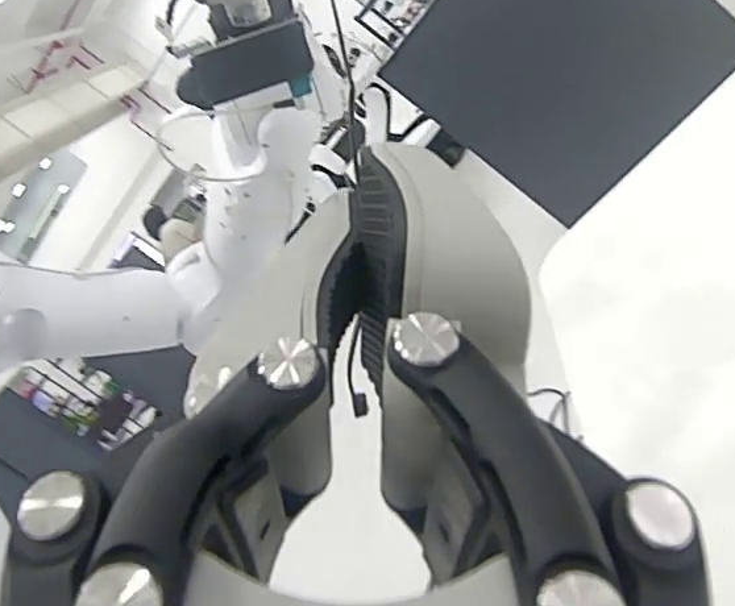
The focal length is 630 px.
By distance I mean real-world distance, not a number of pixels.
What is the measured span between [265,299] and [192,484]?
0.036 m

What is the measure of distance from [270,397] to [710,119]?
2.235 ft

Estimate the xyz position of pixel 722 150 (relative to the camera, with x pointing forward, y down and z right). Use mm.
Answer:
(582, -142, 340)

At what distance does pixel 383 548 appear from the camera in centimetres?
204.0

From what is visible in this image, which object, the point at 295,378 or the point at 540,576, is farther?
the point at 295,378

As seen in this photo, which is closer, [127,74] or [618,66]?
[618,66]

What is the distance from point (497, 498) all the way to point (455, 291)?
0.115 feet

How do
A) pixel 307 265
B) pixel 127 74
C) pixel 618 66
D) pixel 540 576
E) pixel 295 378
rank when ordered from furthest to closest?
pixel 127 74 → pixel 618 66 → pixel 307 265 → pixel 295 378 → pixel 540 576

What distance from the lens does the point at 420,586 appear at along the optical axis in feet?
5.850

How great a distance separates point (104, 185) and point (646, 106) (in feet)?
19.361

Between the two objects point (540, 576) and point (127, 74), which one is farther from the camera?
point (127, 74)

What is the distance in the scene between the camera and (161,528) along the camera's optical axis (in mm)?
72

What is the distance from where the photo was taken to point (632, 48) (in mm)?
1587

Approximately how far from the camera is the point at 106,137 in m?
6.352

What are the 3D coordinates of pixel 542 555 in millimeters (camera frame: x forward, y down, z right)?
(69, 25, 18)

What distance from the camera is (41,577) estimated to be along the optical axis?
7.2cm

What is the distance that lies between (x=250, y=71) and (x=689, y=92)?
1.658 m

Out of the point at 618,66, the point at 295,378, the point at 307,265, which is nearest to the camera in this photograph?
the point at 295,378

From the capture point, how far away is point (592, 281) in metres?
0.644

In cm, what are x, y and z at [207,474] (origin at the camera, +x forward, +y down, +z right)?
(7.9, 2.0, -1.8)

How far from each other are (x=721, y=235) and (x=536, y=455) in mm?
533

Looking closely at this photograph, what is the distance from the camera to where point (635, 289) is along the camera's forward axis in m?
0.581

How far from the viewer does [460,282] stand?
0.337 feet
